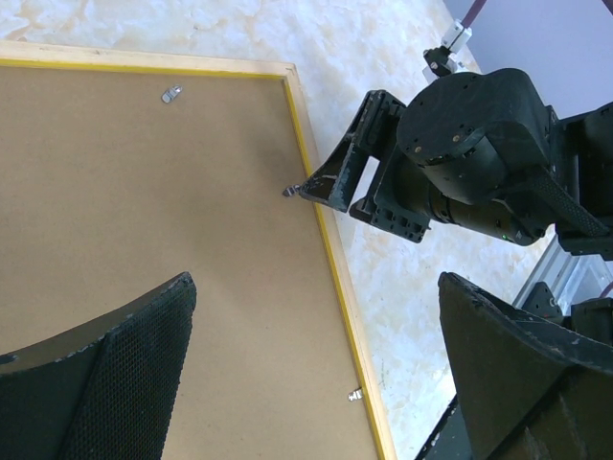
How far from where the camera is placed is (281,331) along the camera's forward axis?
38.5 cm

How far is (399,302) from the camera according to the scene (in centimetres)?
47.6

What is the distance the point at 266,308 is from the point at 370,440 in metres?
0.177

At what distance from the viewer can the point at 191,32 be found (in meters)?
0.400

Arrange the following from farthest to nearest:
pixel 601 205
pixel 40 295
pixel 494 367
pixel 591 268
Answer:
pixel 591 268
pixel 40 295
pixel 601 205
pixel 494 367

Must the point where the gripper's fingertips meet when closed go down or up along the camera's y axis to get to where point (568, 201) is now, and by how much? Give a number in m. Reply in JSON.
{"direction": "up", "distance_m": 0.034}

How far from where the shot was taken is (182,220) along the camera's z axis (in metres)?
0.357

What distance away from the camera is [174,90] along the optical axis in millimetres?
376

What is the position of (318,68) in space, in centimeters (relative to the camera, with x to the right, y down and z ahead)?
(1.4, -18.8, 48.1)

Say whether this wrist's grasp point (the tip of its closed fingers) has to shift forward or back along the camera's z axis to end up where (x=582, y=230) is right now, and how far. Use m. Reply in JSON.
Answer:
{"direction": "forward", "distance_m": 0.070}

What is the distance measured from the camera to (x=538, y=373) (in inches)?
3.14

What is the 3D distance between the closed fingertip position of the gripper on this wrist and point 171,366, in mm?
55

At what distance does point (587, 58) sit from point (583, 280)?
36.8 cm

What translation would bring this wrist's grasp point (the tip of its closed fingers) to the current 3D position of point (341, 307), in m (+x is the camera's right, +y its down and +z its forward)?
(0.032, 0.060, 0.277)

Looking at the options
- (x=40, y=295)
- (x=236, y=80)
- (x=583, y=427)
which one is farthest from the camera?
(x=236, y=80)

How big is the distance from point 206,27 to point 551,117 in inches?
12.96

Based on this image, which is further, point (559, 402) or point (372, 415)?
point (372, 415)

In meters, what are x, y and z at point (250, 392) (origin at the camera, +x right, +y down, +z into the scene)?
(-0.048, 0.140, 0.358)

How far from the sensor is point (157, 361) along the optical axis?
0.113 metres

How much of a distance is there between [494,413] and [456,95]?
0.171 m

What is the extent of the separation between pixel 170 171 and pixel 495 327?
1.041 ft

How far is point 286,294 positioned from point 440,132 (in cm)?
23.0

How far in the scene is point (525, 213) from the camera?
0.249 metres

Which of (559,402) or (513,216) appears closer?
(559,402)

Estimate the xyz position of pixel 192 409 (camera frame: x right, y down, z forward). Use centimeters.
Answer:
(-9.1, 14.3, 33.0)

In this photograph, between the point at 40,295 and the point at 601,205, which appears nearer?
the point at 601,205

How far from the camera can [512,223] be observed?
25.5cm
